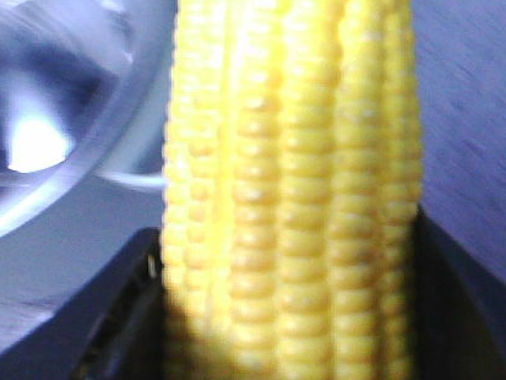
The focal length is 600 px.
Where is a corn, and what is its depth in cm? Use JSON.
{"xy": [293, 152], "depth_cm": 9.1}
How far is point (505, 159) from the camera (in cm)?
33.7
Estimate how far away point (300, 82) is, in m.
0.09
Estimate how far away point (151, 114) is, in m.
0.23
